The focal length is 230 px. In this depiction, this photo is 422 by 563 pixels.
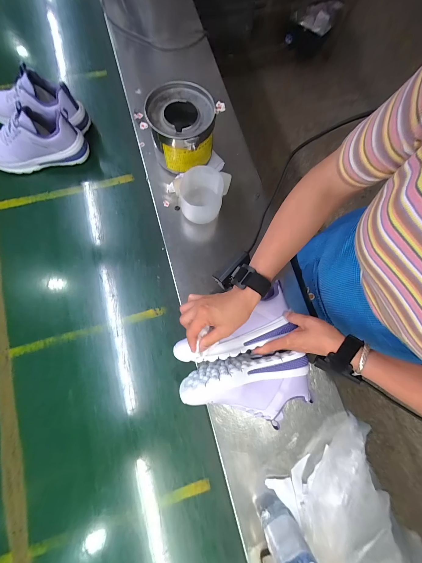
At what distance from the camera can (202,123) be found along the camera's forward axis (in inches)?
18.66

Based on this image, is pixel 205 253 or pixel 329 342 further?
pixel 205 253

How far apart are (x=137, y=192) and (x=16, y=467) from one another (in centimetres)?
61.3

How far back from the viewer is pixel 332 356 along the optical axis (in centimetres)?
34.4

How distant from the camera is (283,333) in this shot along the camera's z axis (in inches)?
15.94

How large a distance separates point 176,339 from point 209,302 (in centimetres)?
20.1

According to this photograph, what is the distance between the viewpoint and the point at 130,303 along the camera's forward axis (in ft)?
1.647

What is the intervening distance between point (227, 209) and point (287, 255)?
0.821 feet

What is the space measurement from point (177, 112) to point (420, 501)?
1819 mm

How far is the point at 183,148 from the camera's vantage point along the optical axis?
46.5 centimetres

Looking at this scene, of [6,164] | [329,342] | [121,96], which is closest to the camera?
[329,342]

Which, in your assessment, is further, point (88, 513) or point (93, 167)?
point (93, 167)

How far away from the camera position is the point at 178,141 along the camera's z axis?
17.62 inches

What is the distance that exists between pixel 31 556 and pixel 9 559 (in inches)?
1.60

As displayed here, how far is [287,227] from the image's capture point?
324 mm

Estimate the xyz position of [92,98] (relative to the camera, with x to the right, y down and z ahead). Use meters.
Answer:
(-0.331, -0.512, 0.629)

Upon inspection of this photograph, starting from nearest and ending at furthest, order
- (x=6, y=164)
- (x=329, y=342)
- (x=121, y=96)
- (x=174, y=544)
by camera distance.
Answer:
(x=329, y=342) → (x=174, y=544) → (x=6, y=164) → (x=121, y=96)

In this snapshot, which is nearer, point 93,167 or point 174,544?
point 174,544

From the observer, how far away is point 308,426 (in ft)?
1.498

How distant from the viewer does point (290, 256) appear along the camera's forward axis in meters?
0.339

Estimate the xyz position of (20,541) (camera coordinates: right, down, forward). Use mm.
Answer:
(-341, 465, 403)

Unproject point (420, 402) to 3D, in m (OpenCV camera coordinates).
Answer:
(0.260, 0.150, 0.279)

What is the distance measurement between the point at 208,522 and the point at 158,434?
0.183 m
